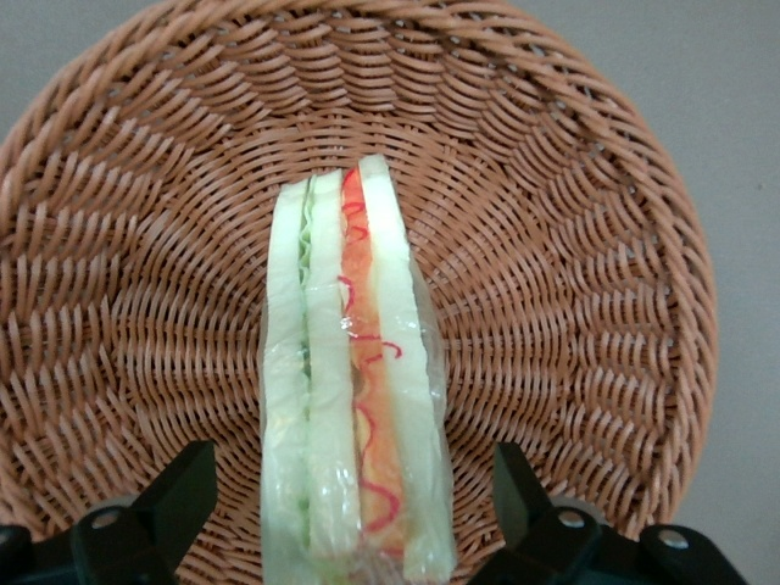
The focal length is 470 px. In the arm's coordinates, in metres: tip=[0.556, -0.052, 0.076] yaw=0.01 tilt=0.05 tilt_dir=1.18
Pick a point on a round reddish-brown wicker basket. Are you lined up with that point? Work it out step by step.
Round reddish-brown wicker basket: pixel (573, 244)
Spot straight below the gripper: (358, 450)
Offset right in the picture ≈ 0.095 m
Offset up in the picture ≈ 0.069 m
Picture right, in the arm's axes = (cos(yaw), sin(yaw)) = (cos(0.01), sin(0.01)) = (1.000, 0.010)
Picture up, in the arm's axes = (-sin(yaw), cos(yaw)) = (-0.010, 1.000)
Move = offset right × picture right + offset up × picture up = 0.095 × (1.000, 0.010) + 0.069 × (-0.010, 1.000) = (0.094, 0.070) m
New position = tip + move = (0.556, -0.052) + (0.094, 0.070) = (0.650, 0.018) m
Distance to move = √(0.094² + 0.070²) = 0.117 m
Lined up (within 0.02 m)? 0.117 ≥ 0.02, so no
